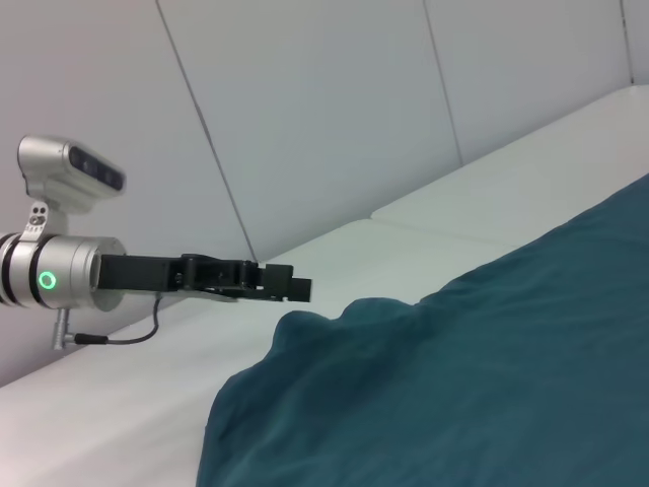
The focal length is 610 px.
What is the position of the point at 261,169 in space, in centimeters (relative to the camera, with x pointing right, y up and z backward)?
(-10.1, 11.1, -89.6)

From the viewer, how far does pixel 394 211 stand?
35.47 inches

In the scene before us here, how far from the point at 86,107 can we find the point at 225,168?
19.5 cm

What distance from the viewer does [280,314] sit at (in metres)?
0.691

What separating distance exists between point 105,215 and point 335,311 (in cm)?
37.0

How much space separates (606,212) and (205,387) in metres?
0.445

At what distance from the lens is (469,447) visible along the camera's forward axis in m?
0.383

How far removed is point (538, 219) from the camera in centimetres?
69.2

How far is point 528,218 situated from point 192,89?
46.7 centimetres

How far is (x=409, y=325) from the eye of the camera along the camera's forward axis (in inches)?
21.23

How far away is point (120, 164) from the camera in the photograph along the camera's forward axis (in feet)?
2.668

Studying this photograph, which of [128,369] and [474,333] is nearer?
[474,333]

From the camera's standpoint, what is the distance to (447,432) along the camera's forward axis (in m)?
0.400

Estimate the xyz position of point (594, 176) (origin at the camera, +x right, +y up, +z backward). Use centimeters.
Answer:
(32.6, 8.7, -76.5)

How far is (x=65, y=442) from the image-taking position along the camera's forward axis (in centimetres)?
57.7

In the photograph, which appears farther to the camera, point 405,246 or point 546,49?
point 546,49

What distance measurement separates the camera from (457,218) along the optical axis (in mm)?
784

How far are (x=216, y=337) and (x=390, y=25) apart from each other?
0.543 m

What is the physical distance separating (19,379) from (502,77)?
0.853m

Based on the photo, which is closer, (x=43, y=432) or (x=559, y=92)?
(x=43, y=432)

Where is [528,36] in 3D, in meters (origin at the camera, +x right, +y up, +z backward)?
(0.332, 0.353, -1.040)

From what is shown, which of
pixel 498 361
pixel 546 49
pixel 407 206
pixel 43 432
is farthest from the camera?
pixel 546 49

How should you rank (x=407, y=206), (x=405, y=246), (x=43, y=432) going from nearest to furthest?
(x=43, y=432), (x=405, y=246), (x=407, y=206)
